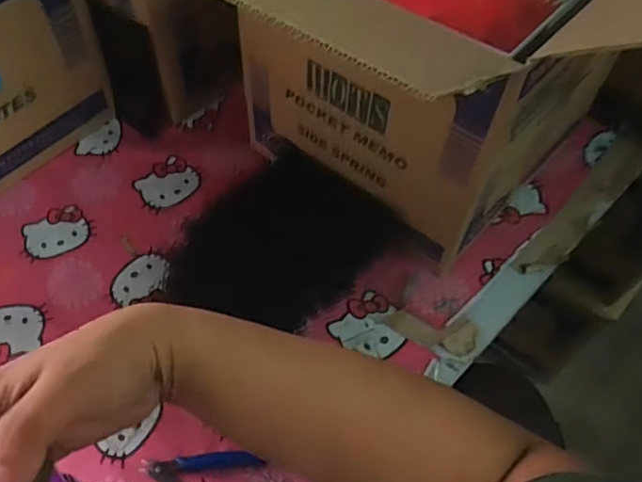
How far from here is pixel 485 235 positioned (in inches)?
26.93

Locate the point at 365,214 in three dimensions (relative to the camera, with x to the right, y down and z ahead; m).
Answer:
(0.047, -0.030, 0.657)

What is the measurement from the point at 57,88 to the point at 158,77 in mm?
125

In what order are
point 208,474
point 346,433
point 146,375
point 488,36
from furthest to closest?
1. point 208,474
2. point 488,36
3. point 346,433
4. point 146,375

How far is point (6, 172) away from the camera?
2.287 ft

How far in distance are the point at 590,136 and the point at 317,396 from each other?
1.928 feet

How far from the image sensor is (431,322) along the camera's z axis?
0.632 metres

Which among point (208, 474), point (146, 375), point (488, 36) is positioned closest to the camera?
point (146, 375)

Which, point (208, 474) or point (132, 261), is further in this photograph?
point (132, 261)

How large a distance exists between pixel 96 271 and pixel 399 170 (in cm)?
36.1

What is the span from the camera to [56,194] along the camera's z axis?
0.709 meters

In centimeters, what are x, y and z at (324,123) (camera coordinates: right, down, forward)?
(0.1, -12.4, 61.9)

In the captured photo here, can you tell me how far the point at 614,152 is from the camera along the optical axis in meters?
0.762

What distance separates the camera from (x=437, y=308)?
2.088 ft

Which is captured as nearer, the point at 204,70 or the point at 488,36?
the point at 488,36

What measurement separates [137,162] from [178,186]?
7.4cm

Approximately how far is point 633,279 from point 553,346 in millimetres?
226

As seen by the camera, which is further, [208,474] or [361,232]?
[361,232]

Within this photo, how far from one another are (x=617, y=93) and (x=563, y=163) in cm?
10.7

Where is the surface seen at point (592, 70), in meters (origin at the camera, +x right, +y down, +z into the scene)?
(0.255, -0.163, 0.592)

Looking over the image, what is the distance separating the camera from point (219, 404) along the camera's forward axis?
0.303 meters

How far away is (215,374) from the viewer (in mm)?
301

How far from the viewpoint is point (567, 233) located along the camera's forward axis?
68.1 cm
